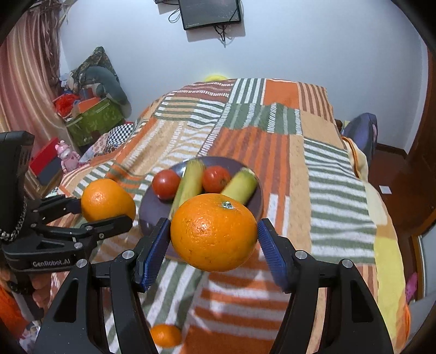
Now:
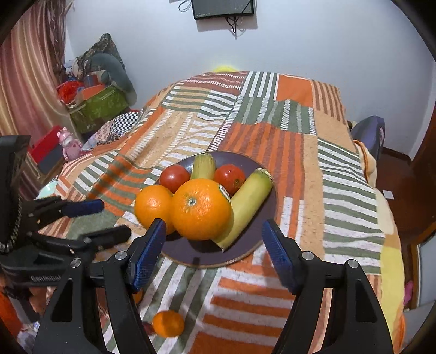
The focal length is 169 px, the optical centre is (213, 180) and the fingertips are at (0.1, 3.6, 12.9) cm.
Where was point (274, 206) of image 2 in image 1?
[260, 202]
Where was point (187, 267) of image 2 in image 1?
[178, 263]
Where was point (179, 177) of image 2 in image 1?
[170, 181]
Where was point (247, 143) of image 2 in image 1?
[234, 146]
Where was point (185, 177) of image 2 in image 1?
[176, 180]
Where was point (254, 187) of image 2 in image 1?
[240, 185]
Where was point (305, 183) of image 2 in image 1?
[291, 180]
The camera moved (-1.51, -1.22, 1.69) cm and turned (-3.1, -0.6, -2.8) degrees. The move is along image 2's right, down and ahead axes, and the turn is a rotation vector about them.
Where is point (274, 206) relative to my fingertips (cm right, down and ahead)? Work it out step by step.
Match in image 1: (260, 202)
Lens distortion: too large to triangulate
Depth by eye ≈ 20.8 cm
Right of the camera ≈ 8.0 cm
Down from the camera ≈ 3.4 cm
Offset = (right, down, depth) − fingertips = (8.0, 3.4, 20.8) − (0.1, 3.6, 12.9) = (7.9, -0.2, 7.9) cm
Between the fingers? no
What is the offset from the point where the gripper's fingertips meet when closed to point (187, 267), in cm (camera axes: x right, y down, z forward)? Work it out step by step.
Match in image 1: (178, 263)
Lens distortion: noticeable, but triangulation still works here
Corrected for the turn = (178, 263) rotated by (3.1, 0.6, 2.8) degrees = (177, 250)
Parallax in y = 250 − 267 = -17 px
Pixels from centre = 250 − 180 = 70 px
Depth = (focal length × move down − pixels from centre × move ahead) ÷ parallax = (169 × (-1.22) − 70 × 1.69) ÷ (-17) = (-206.18 − 118.3) ÷ (-17) = -324.48 ÷ (-17) = 19.1 cm
Right of the camera ≈ -3.3 cm
Down from the camera ≈ 11.0 cm
Offset = (right, down, depth) − fingertips = (-3.3, 11.0, 19.1) − (0.1, 3.6, 12.9) = (-3.4, 7.4, 6.2) cm
Between the fingers? no
